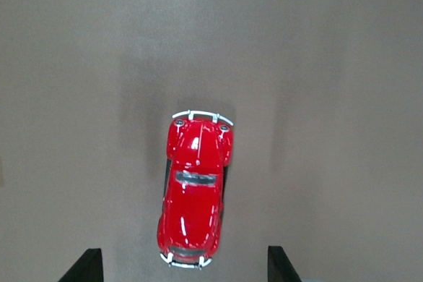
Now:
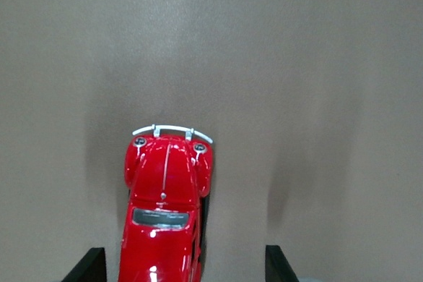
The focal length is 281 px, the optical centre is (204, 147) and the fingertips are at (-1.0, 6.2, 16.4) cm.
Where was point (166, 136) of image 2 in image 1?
[198, 119]
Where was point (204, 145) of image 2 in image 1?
[227, 126]
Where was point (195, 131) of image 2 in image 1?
[220, 116]
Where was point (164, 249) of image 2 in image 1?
[198, 202]
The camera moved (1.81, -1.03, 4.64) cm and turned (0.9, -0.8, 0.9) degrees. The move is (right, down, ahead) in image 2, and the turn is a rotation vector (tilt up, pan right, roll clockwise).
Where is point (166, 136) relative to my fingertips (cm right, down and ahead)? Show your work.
Match in image 1: (198, 119)
Lens distortion: small
With the camera's turn undone = (198, 119) rotated by (-0.9, 0.8, -0.9) degrees = (202, 124)
Parallax in x = 202 - 166 = 36 px
Pixels from centre = 202 - 204 = -2 px
Depth = (focal length · move right - pixels from centre · move ahead) / parallax = (281 · 1.81 - (-2) · 4.64) / 36 = (508.61 - (-9.28)) / 36 = 517.89 / 36 = 14.4 cm
Right of the camera = (x - centre x) · depth / focal length = (166 - 204) · 14.4 / 281 = -1.9 cm
Down from the camera = (y - centre y) · depth / focal length = (136 - 147) · 14.4 / 281 = -0.6 cm
From the fingertips = (right, down, depth) - fingertips = (-1.9, -0.6, 14.4) - (-1.0, 6.2, 16.4) = (-0.9, -6.8, -2.0) cm
If I closed now, would that point be between the fingertips? no
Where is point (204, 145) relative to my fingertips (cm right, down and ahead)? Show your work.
Match in image 1: (227, 126)
Lens distortion: small
With the camera's turn undone = (227, 126) rotated by (-0.9, 0.8, -0.9) degrees = (231, 130)
Parallax in x = 231 - 204 = 27 px
Pixels from centre = 231 - 204 = 27 px
Depth = (focal length · move right - pixels from centre · move ahead) / parallax = (281 · 1.81 - 27 · 4.64) / 27 = (508.61 - 125.28) / 27 = 383.33 / 27 = 14.2 cm
Right of the camera = (x - centre x) · depth / focal length = (204 - 204) · 14.2 / 281 = 0.0 cm
Down from the camera = (y - centre y) · depth / focal length = (145 - 147) · 14.2 / 281 = -0.1 cm
From the fingertips = (right, down, depth) - fingertips = (0.0, -0.1, 14.2) - (-1.0, 6.2, 16.4) = (1.0, -6.3, -2.2) cm
If I closed now, would that point be between the fingertips? no
